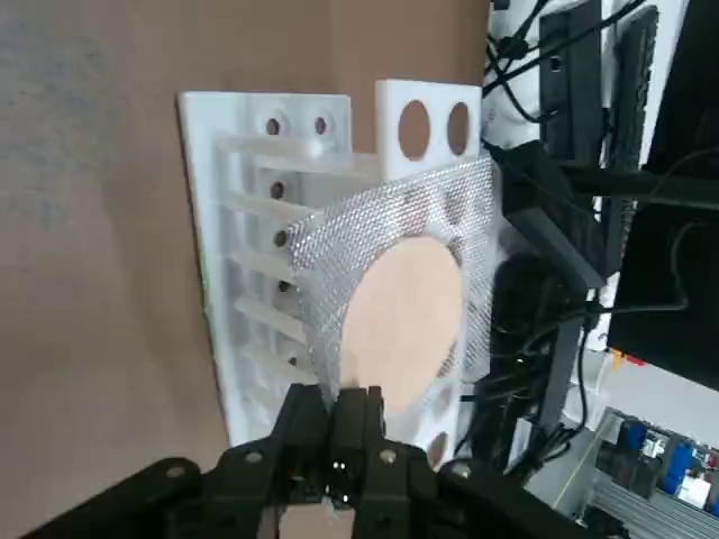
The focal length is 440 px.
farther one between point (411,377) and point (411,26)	Point (411,26)
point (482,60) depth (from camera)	36.0 centimetres
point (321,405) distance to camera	13.5 centimetres
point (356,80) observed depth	26.7 centimetres
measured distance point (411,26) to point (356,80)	6.4 centimetres
